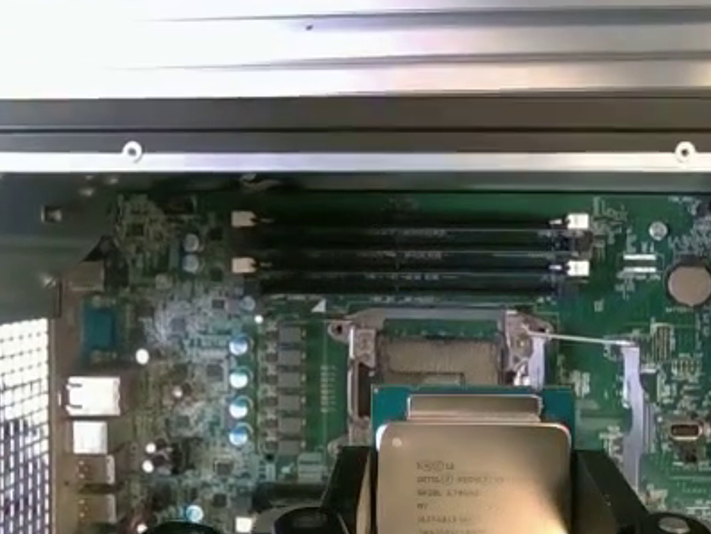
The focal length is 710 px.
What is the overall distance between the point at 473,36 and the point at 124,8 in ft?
0.58

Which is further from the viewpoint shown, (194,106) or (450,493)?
(194,106)

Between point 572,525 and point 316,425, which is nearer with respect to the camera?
point 572,525

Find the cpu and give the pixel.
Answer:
(470, 522)

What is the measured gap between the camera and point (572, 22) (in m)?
0.34

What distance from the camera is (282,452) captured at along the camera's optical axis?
32.5 cm

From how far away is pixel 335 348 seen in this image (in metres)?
0.33

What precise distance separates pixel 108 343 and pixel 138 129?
0.18 metres

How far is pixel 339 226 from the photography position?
1.070 ft

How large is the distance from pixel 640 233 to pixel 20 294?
255mm

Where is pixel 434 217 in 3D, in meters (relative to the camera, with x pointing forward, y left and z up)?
(0.320, -0.036, 0.022)

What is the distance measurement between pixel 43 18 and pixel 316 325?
0.21 m

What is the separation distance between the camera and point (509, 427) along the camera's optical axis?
13.8cm

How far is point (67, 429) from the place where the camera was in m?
0.31

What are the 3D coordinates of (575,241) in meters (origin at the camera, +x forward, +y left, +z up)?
(0.298, -0.095, 0.011)

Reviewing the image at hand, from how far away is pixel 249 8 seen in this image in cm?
35.6

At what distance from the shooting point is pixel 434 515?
0.14 metres

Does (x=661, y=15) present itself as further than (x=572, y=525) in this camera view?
Yes
